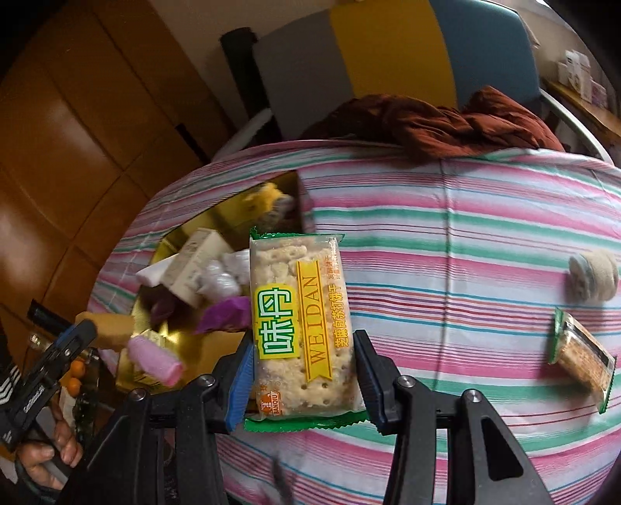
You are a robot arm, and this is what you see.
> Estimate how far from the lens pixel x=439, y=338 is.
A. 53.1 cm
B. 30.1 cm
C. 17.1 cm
C
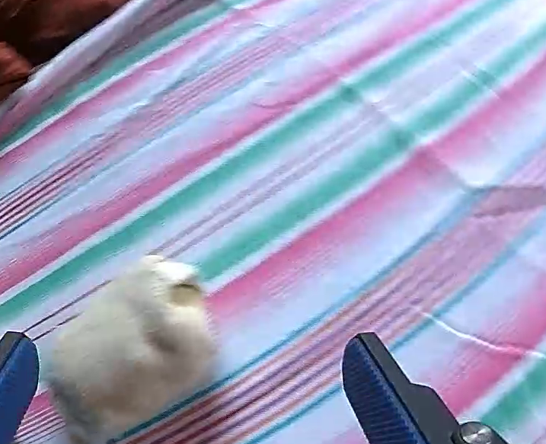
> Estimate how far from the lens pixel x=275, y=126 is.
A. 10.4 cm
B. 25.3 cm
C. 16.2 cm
B
